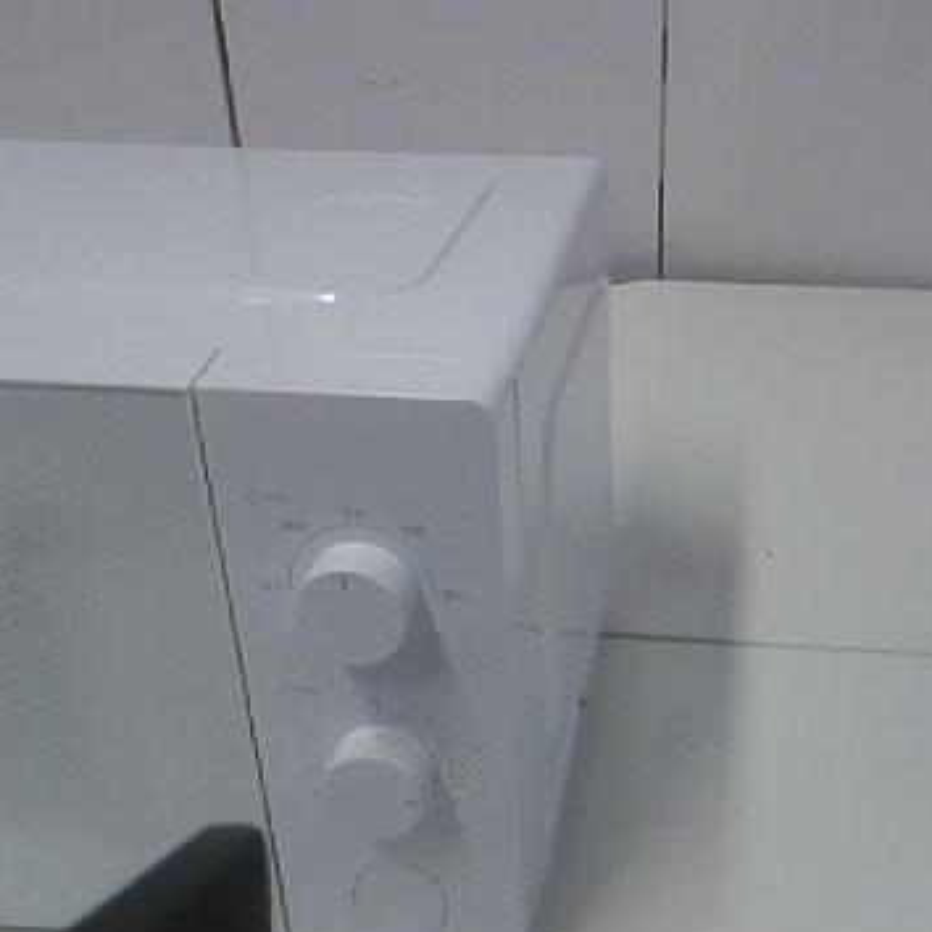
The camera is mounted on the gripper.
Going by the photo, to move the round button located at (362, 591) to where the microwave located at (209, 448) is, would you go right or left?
left
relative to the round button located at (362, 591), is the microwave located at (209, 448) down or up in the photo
up
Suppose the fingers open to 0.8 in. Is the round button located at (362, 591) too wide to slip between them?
yes
